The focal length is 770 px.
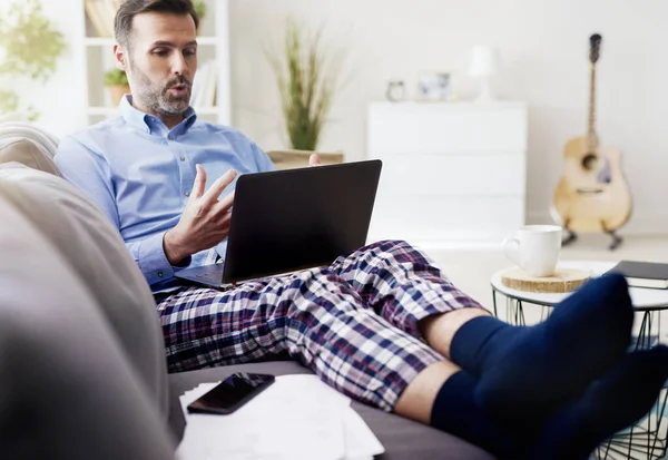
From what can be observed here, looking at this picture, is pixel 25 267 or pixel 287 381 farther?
pixel 287 381

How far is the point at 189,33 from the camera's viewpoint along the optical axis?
200 cm

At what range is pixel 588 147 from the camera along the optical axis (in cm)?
453

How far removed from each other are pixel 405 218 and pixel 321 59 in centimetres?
117

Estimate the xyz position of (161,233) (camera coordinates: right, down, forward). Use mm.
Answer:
(-378, 7, 1683)

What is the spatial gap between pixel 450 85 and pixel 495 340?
385cm

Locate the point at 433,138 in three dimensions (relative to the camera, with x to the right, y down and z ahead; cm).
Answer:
(58, -53, 448)

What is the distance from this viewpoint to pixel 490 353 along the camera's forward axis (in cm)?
102

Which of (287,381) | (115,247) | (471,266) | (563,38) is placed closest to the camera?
(115,247)

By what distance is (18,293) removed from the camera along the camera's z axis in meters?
0.74

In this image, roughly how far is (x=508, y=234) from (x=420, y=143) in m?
0.74

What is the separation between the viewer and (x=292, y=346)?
1.29m

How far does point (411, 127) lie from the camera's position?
4.48m

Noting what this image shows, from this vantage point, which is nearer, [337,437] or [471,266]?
[337,437]

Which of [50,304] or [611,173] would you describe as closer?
[50,304]

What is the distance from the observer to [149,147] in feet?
6.18

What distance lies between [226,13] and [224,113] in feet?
1.86

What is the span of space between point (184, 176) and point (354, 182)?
21.2 inches

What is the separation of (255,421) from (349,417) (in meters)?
0.13

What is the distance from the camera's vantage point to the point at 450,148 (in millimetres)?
4480

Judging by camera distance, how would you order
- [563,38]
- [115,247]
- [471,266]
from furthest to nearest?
[563,38] > [471,266] > [115,247]

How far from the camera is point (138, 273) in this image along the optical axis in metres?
0.98

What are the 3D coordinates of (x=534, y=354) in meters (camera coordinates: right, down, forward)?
(0.25, 0.15, 0.94)
